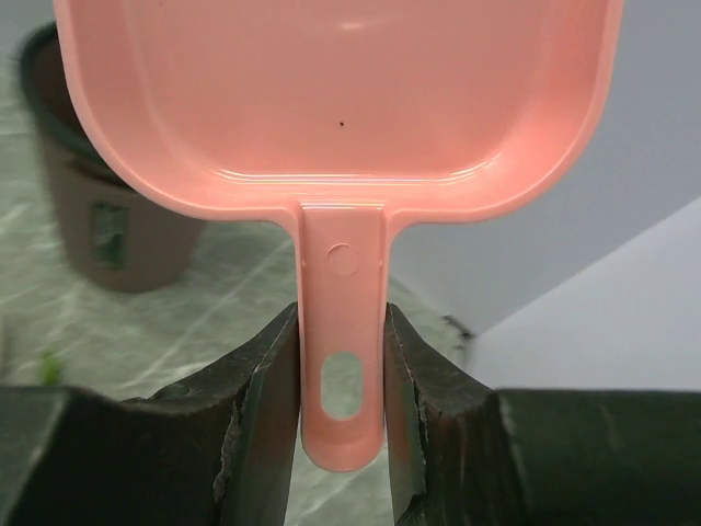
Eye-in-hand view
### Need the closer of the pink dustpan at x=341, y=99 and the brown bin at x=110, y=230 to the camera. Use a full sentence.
Looking at the pink dustpan at x=341, y=99 and the brown bin at x=110, y=230, what sits nearer the lens is the pink dustpan.

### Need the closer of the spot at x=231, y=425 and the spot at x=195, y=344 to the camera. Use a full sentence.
Looking at the spot at x=231, y=425 and the spot at x=195, y=344, what sits nearer the lens is the spot at x=231, y=425.

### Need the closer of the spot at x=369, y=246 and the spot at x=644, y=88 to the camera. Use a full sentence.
Looking at the spot at x=369, y=246 and the spot at x=644, y=88, what sits nearer the lens is the spot at x=369, y=246.

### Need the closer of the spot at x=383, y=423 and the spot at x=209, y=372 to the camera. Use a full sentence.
Looking at the spot at x=383, y=423 and the spot at x=209, y=372, what sits nearer the lens is the spot at x=209, y=372.

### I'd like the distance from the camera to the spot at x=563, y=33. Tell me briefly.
The spot at x=563, y=33 sits 12.4 cm from the camera.

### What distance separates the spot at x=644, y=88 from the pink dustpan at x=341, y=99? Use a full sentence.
The Euclidean distance from the spot at x=644, y=88 to the pink dustpan at x=341, y=99 measures 43.6 cm.

